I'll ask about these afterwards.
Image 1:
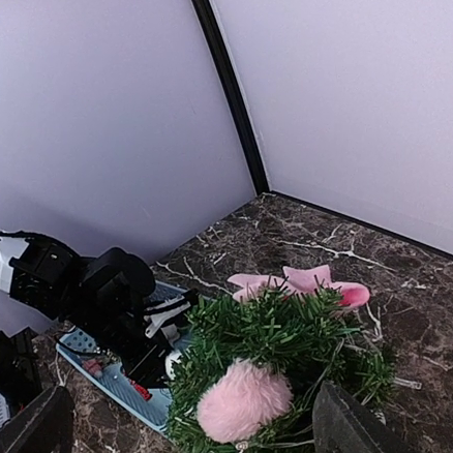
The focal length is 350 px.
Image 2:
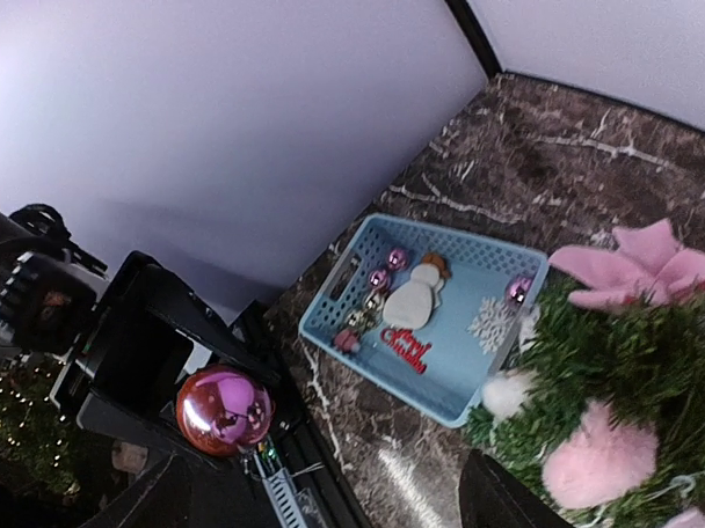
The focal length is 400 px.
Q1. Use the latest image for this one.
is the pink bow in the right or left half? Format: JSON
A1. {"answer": "right"}

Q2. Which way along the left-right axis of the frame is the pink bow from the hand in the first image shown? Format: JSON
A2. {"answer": "right"}

